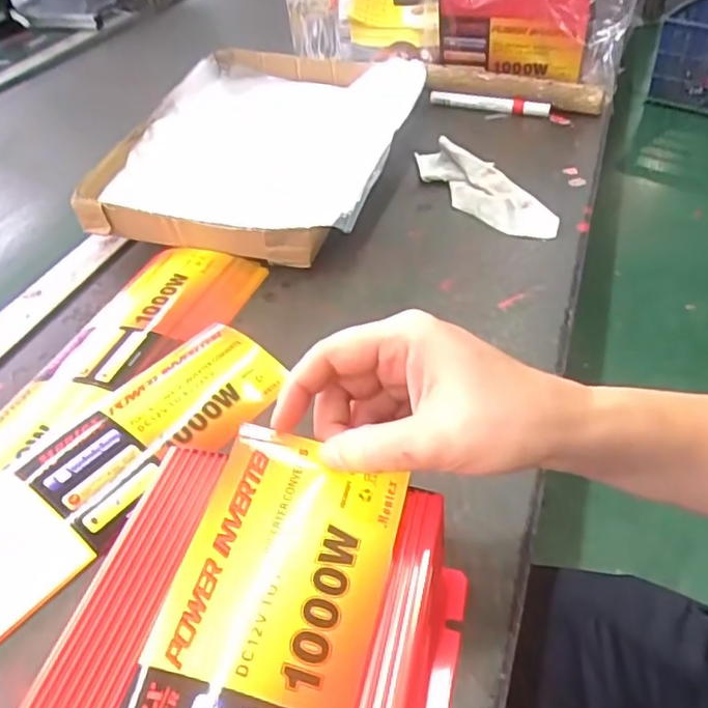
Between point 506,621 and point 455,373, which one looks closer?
point 455,373

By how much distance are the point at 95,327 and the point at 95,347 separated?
0.100 feet

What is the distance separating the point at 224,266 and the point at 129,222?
93mm

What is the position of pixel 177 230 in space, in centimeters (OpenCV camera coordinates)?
(-14.4, -10.1, 52.6)

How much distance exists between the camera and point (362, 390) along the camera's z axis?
1.002ft

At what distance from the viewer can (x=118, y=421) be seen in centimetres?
40.5

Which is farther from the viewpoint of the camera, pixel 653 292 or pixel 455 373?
pixel 653 292

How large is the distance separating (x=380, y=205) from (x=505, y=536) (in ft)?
1.157

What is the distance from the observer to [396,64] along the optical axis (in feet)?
2.206

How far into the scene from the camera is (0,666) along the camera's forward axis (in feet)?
1.032

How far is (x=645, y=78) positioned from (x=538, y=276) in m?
2.036

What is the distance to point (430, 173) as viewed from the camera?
2.072 ft

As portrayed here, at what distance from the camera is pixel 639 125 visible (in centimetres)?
219.3

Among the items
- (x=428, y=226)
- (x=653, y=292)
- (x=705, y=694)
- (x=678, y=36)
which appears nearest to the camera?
(x=705, y=694)

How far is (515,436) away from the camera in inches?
10.45

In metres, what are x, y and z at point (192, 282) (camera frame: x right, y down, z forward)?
(-0.126, -0.056, 0.499)

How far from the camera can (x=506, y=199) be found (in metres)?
0.580

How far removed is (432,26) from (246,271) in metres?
0.469

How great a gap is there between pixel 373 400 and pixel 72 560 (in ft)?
0.621

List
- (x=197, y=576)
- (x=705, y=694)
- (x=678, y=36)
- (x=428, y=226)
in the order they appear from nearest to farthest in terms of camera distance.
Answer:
(x=197, y=576)
(x=705, y=694)
(x=428, y=226)
(x=678, y=36)

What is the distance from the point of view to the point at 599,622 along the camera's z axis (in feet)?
1.619

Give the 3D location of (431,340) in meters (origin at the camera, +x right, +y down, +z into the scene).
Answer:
(0.033, -0.006, 0.277)
